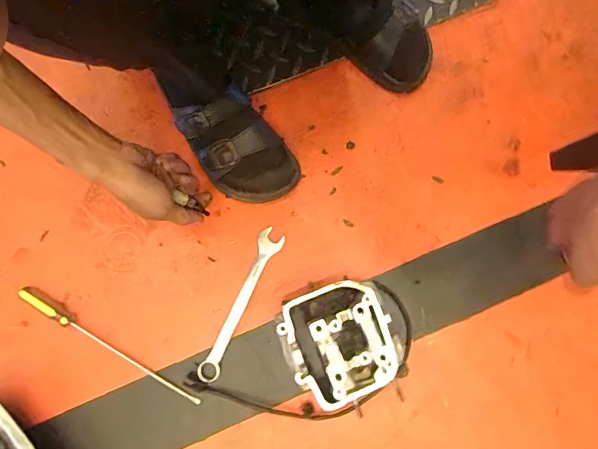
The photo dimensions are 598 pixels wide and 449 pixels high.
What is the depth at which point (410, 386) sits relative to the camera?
48.6 centimetres

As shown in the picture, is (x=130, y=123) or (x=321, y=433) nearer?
(x=321, y=433)

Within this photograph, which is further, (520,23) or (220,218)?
(520,23)

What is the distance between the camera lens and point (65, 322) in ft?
1.563

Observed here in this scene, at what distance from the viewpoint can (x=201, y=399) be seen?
1.554 feet

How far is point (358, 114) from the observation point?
54.6 centimetres

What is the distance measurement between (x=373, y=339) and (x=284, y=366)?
13.7 centimetres

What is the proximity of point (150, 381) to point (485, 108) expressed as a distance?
0.596m

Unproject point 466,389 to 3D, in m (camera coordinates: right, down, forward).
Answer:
(0.213, 0.210, 0.488)

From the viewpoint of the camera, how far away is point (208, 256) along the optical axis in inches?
19.93

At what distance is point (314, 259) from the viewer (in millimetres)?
502

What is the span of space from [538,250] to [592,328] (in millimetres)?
122

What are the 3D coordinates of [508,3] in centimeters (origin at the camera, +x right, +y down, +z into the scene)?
(32.2, -34.0, 58.8)

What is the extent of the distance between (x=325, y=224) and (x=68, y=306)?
346mm

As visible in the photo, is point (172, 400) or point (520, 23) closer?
point (172, 400)

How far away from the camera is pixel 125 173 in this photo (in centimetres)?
39.2

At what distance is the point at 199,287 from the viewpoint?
1.631 ft

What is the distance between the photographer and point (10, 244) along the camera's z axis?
51.0cm

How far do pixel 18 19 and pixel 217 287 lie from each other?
1.461 feet

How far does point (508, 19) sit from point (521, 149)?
0.209 meters

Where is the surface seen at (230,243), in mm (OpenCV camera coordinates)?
(-91, 26, 509)
